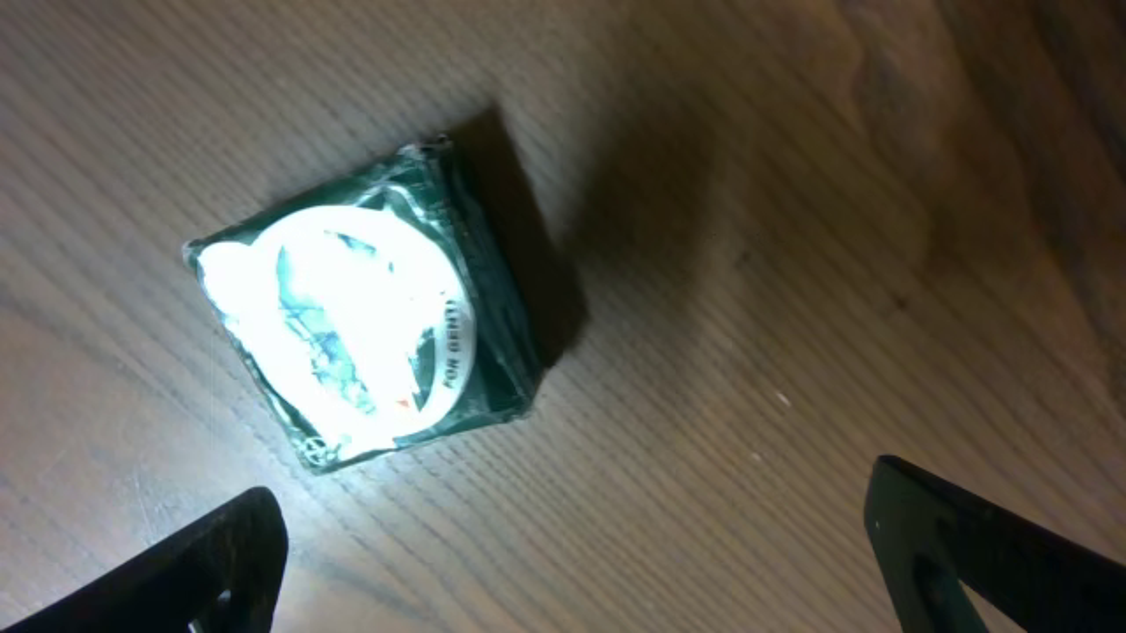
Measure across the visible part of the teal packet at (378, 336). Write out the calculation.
Physical size ≈ 5.7 cm
Edges: (313, 189), (425, 440)
Size in pixels = √((425 - 313)² + (440 - 189)²) = 275 px
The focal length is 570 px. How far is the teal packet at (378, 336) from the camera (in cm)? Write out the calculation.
Distance = focal length · physical size / size in pixels = 570 · 5.7 / 275 = 11.8 cm
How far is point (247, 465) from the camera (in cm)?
17.1
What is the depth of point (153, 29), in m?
0.13
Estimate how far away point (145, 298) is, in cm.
15.7
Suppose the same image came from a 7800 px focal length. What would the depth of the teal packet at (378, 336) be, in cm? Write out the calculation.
Distance = focal length · physical size / size in pixels = 7800 · 5.7 / 275 = 161.7 cm
